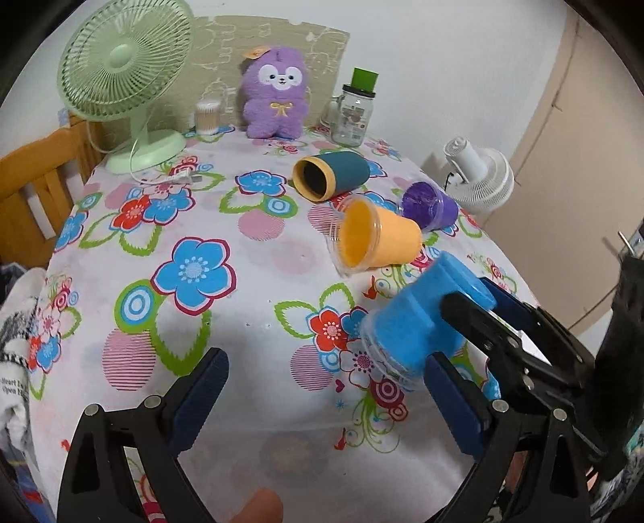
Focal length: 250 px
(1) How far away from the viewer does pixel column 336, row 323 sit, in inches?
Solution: 8.5 inches.
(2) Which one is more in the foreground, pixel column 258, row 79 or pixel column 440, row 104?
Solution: Pixel column 258, row 79 is the nearer one.
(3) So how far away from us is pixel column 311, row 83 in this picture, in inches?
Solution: Somewhere near 18.0 inches.
